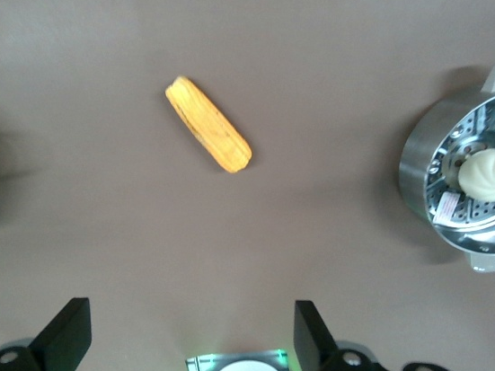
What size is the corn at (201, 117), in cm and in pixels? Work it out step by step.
True size ≈ 15.2 cm
Endpoints: (172, 84), (244, 166)
Size in pixels = √((244 − 172)² + (166 − 84)²) = 109 px
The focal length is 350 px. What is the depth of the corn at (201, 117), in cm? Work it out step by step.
Depth = focal length × true size / size in pixels = 350 × 15.2 / 109 = 48.8 cm
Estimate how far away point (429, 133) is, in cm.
47.8
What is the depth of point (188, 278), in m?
0.60
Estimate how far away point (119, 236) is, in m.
0.58
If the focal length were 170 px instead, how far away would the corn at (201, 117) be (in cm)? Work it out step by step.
Depth = focal length × true size / size in pixels = 170 × 15.2 / 109 = 23.7 cm
